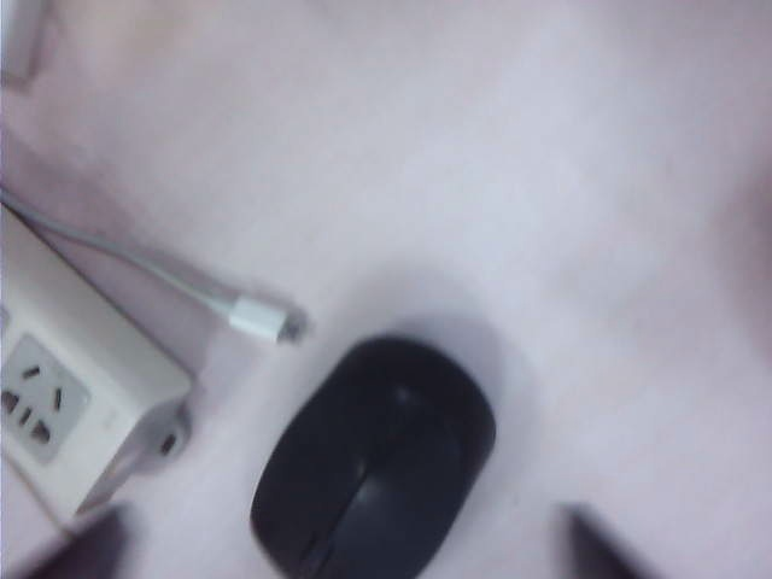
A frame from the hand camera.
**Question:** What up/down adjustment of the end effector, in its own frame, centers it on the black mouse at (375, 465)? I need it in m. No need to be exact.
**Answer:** down 0.05

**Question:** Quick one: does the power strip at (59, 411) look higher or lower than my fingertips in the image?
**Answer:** higher

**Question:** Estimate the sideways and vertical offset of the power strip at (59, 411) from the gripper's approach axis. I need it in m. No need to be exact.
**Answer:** left 0.11, down 0.05

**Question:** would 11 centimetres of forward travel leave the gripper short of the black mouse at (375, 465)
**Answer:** no

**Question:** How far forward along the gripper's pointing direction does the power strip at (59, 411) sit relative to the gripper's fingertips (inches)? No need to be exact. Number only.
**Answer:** 3

